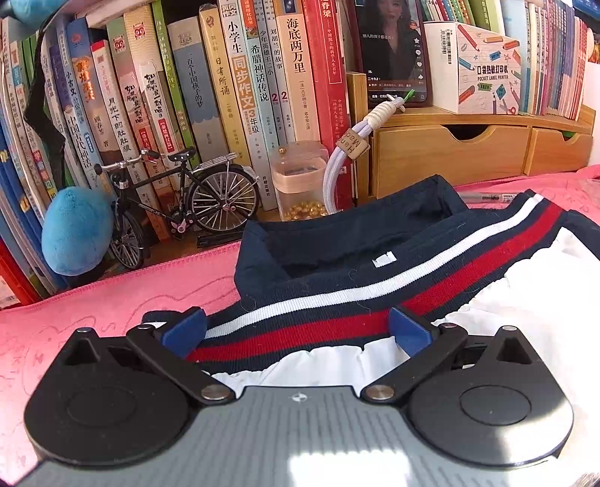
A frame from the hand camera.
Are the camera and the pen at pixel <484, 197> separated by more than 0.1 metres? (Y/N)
Y

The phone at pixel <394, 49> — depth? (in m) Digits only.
0.211

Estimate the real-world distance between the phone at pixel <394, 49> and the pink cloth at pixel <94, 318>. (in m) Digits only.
0.368

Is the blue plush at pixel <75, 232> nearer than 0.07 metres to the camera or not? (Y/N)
N

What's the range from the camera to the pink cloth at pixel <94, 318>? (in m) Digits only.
0.186

